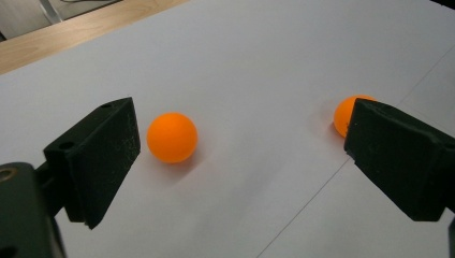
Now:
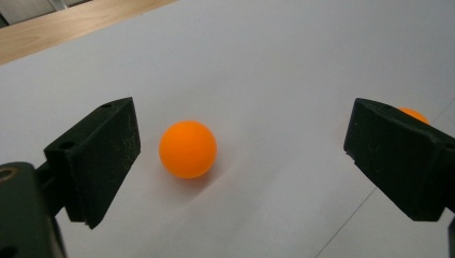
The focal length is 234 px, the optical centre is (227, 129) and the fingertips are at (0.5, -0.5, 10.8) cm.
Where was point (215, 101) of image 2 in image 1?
[200, 98]
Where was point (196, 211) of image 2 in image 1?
[180, 191]
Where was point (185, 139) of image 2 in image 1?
[169, 127]
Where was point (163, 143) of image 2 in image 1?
[150, 131]
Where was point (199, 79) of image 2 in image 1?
[186, 78]
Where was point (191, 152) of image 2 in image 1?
[174, 138]
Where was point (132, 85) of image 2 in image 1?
[126, 86]
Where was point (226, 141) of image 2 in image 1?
[210, 132]
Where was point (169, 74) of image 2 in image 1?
[159, 75]
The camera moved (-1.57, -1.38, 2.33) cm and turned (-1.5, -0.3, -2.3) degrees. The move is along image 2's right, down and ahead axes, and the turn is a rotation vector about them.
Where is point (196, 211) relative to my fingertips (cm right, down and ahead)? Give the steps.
In image 1: (180, 191)
Lens distortion: small
With the camera's turn undone = (180, 191) rotated by (1.5, 0.3, 2.3) degrees = (179, 183)
Shift in y = 183 - 211 = -28 px
Pixels from centre = 183 - 129 = 54 px
Depth = (focal length * move down - pixels from centre * move ahead) / shift = (234 * (-1.38) - 54 * 2.33) / (-28) = (-322.92 - 125.82) / (-28) = -448.74 / (-28) = 16.0 cm
Right of the camera = (x - centre x) * depth / focal length = (196 - 227) * 16.0 / 234 = -2.1 cm
Down from the camera = (y - centre y) * depth / focal length = (211 - 129) * 16.0 / 234 = 5.6 cm
From the fingertips = (right, down, depth) - fingertips = (-2.1, 5.6, 16.0) - (0.5, -0.5, 10.8) = (-2.6, 6.1, 5.2) cm
Is that point where the fingertips would close? no
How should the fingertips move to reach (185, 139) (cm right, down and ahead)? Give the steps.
In image 1: (169, 127)
Lens distortion: small
With the camera's turn undone = (169, 127) rotated by (1.5, 0.3, 2.3) degrees = (171, 119)
Shift in y = 119 - 139 = -20 px
Pixels from centre = 119 - 129 = -10 px
Depth = (focal length * move down - pixels from centre * move ahead) / shift = (234 * (-1.38) - (-10) * 2.33) / (-20) = (-322.92 - (-23.3)) / (-20) = -299.62 / (-20) = 15.0 cm
Right of the camera = (x - centre x) * depth / focal length = (185 - 227) * 15.0 / 234 = -2.7 cm
Down from the camera = (y - centre y) * depth / focal length = (139 - 129) * 15.0 / 234 = 0.6 cm
From the fingertips = (right, down, depth) - fingertips = (-2.7, 0.6, 15.0) - (0.5, -0.5, 10.8) = (-3.2, 1.1, 4.2) cm
Is that point where the fingertips would close? no
